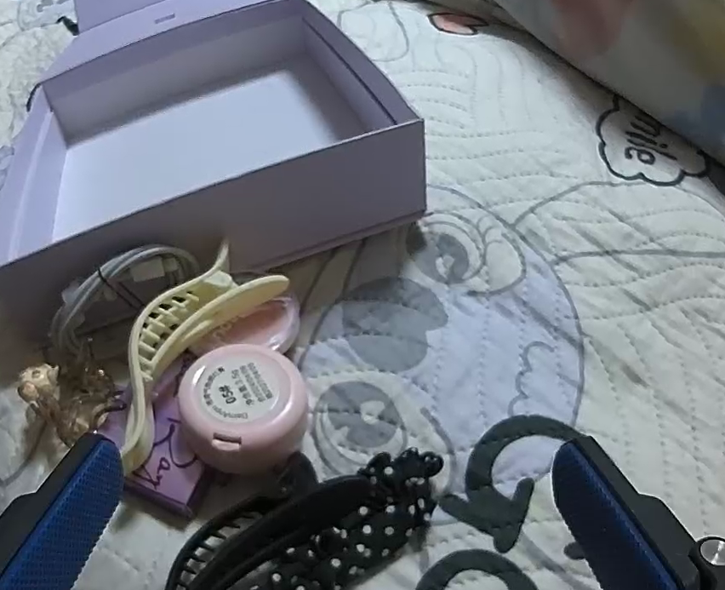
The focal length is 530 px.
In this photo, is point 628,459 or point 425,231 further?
point 425,231

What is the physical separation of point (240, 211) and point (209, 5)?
268 millimetres

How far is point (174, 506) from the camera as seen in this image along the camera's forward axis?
0.580 feet

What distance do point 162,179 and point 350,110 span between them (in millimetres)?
131

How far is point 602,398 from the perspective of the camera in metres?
0.218

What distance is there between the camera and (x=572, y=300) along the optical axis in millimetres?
250

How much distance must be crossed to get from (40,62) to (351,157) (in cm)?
45.0

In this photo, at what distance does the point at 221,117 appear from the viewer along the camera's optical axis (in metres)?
0.350

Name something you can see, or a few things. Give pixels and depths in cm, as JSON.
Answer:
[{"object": "dotted bow", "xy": [299, 564], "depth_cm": 16.1}]

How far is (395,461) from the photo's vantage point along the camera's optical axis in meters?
0.188

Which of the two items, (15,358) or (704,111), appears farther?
(704,111)

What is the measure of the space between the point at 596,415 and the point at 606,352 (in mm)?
35

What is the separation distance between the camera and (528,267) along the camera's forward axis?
10.40 inches

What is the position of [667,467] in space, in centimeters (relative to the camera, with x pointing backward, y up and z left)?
(-19.1, -7.5, -13.3)

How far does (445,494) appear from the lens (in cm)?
19.3

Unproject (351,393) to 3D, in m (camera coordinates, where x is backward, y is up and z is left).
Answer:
(-0.221, -0.042, 0.005)

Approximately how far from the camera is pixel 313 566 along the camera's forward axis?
161 mm

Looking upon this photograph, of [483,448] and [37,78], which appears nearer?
[483,448]
